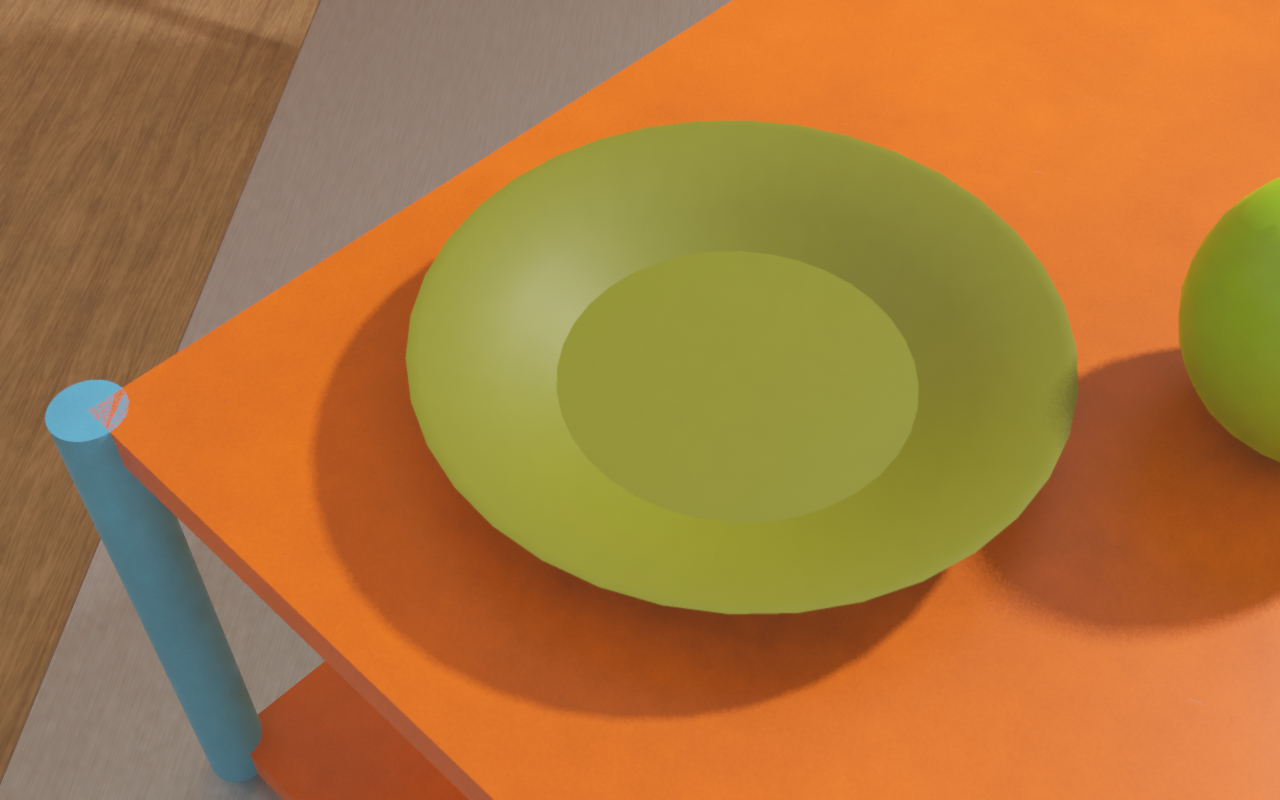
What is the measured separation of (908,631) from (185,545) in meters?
0.20

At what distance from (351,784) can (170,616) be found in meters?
0.10

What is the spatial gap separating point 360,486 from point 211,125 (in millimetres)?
1787

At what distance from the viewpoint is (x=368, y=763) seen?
47.9 cm

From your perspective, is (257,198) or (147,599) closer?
(147,599)

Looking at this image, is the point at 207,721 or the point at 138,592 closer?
the point at 138,592

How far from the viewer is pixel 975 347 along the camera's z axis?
1.177 ft

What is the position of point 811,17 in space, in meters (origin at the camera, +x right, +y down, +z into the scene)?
(0.054, -0.120, 0.466)

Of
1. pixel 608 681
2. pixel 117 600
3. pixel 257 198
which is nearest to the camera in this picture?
pixel 608 681

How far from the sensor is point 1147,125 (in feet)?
1.41

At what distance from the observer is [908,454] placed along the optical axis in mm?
345

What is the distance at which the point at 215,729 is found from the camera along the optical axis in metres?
0.46

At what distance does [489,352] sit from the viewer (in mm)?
357

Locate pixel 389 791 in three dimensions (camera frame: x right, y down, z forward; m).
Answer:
(-0.080, 0.125, 0.473)

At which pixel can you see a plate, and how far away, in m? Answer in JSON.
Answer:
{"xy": [742, 367], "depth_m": 0.364}

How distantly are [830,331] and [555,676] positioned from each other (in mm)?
116

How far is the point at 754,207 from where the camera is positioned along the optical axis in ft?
1.29

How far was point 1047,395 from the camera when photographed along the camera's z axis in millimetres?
339
